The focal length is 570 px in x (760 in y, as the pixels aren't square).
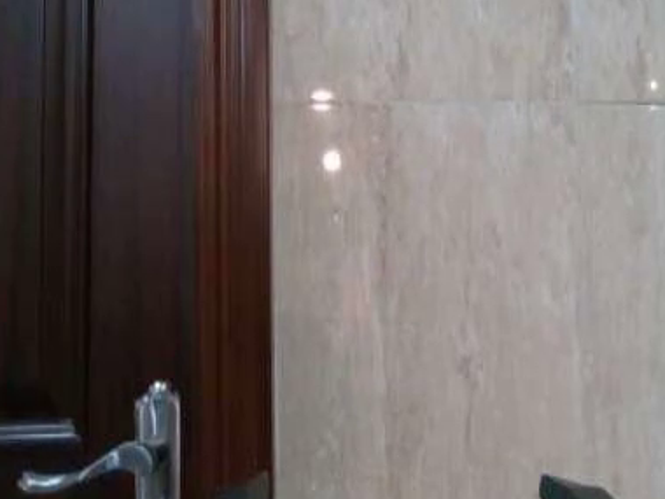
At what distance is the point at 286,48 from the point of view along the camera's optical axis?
1.403 feet

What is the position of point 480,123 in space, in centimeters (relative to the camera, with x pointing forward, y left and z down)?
(41.4, -11.0, -7.0)

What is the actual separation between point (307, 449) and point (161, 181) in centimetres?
23.6

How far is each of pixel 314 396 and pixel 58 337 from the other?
0.26 m

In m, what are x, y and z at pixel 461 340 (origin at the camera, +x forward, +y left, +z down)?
(0.400, -0.094, 0.050)

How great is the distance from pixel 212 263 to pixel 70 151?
0.20 meters

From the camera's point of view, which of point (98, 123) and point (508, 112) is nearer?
point (508, 112)

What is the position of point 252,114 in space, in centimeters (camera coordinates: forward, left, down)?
(40.7, 5.5, -7.0)

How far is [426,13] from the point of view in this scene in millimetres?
425

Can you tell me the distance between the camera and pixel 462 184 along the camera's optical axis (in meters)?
0.41

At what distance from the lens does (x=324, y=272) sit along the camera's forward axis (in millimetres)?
410

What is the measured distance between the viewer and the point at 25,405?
50.9 cm

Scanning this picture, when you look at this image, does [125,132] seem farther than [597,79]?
Yes

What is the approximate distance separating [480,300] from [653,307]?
12.9 cm

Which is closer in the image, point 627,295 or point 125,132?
point 627,295

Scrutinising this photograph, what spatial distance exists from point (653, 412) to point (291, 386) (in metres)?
0.27

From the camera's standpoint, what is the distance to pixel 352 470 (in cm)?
39.4

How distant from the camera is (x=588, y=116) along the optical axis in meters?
0.41

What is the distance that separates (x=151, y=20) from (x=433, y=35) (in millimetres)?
264

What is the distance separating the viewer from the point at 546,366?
1.294 ft

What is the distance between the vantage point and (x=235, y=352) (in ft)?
1.29
